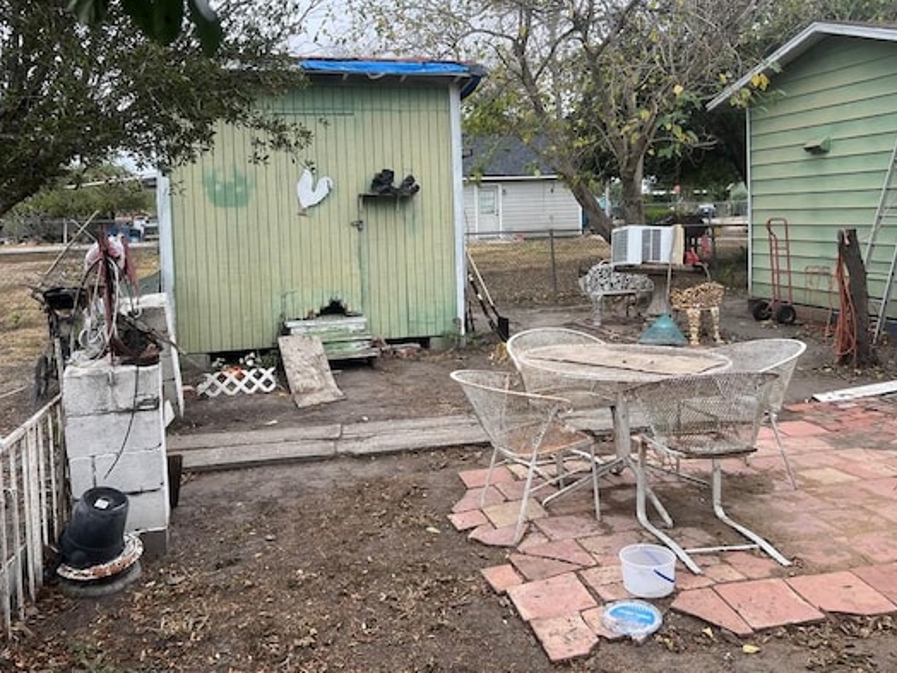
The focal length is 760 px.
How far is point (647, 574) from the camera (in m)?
2.797
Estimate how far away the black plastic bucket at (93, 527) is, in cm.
309.8
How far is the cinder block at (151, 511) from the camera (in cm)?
344.8
